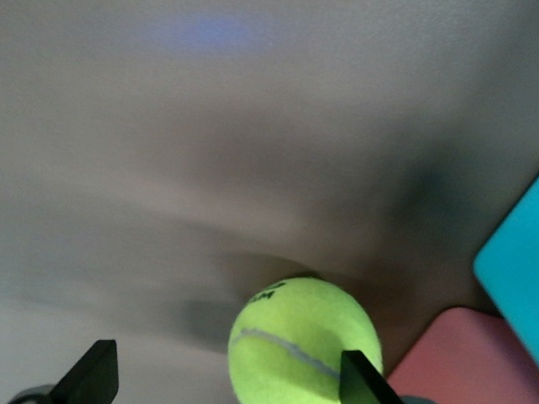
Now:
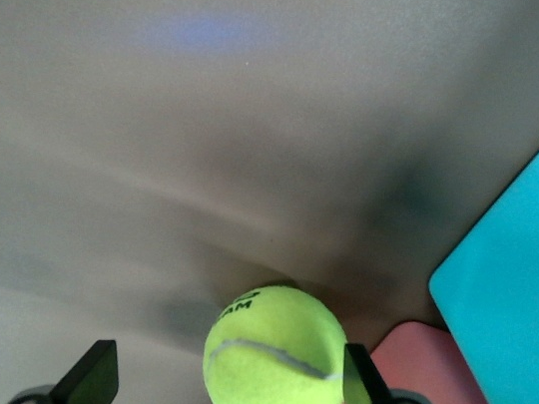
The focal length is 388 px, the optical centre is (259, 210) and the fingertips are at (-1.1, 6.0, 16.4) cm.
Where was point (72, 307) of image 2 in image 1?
[96, 315]
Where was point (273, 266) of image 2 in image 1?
[301, 261]
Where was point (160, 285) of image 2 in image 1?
[180, 286]
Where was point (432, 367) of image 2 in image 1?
[486, 353]
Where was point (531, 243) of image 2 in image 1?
out of view
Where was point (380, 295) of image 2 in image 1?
[419, 283]
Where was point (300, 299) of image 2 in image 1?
[325, 293]
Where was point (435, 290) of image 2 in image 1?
[481, 275]
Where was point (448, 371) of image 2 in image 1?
[505, 356]
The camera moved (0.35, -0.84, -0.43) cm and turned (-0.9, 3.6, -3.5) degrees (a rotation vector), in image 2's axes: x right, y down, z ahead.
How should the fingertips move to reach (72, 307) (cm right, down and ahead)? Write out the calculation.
Same point in image 1: (96, 315)
Lens distortion: too large to triangulate
Depth by eye ≈ 18.9 cm
Right of the camera = (x - centre x) × depth / focal length = (72 - 259) × 18.9 / 388 = -9.1 cm
Down from the camera = (y - centre y) × depth / focal length = (307 - 210) × 18.9 / 388 = 4.7 cm
Offset = (right, down, depth) - fingertips = (-9.1, 4.7, 18.9) - (-1.1, 6.0, 16.4) = (-8.0, -1.3, 2.5) cm
Would closing now pinch that exact spot? no
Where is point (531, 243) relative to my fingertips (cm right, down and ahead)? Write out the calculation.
Same point in image 1: out of view, so can't triangulate
Depth by eye ≈ 15.1 cm
Right of the camera ≈ 10.8 cm
Down from the camera ≈ 1.3 cm
Offset = (right, down, depth) - fingertips = (10.8, 1.3, 15.1) - (-1.1, 6.0, 16.4) = (11.9, -4.7, -1.3) cm
Would closing now pinch that exact spot? no
